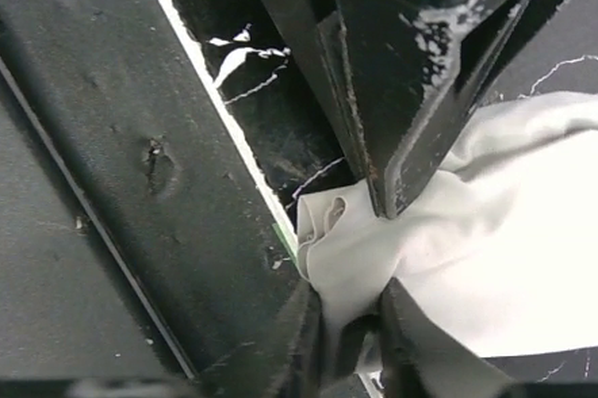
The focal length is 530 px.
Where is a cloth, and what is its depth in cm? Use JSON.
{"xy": [579, 221], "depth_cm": 16.2}
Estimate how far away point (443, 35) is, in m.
0.07
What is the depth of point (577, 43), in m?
0.17
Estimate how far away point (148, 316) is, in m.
0.13
